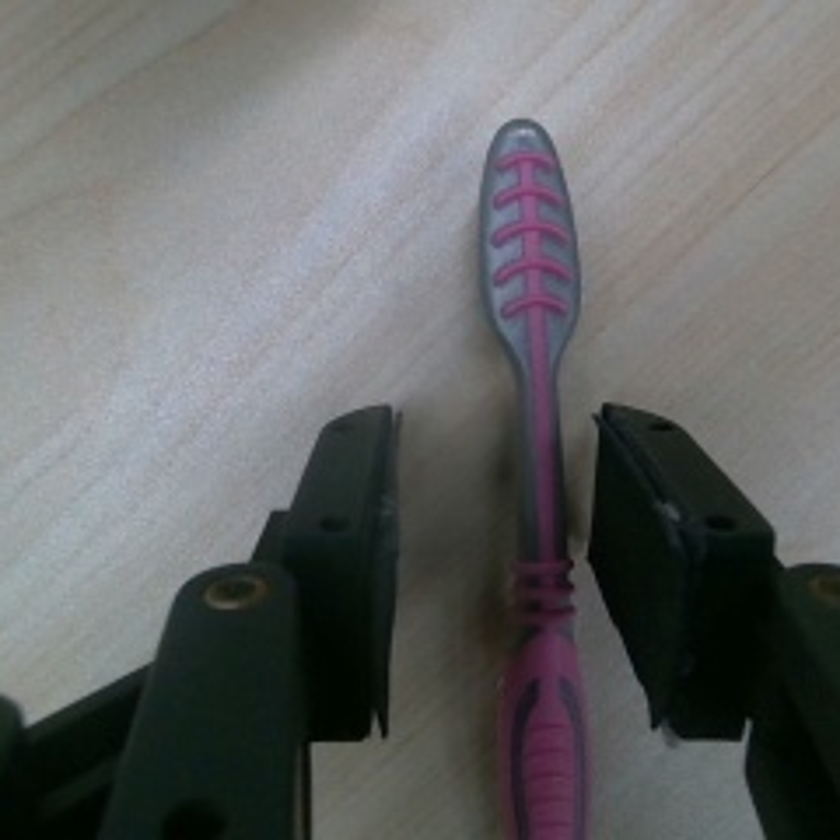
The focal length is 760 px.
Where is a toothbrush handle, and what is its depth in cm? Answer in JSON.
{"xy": [544, 733], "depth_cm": 10.2}
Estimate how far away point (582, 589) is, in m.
0.117
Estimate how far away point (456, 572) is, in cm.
11.5
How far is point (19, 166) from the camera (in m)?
0.111
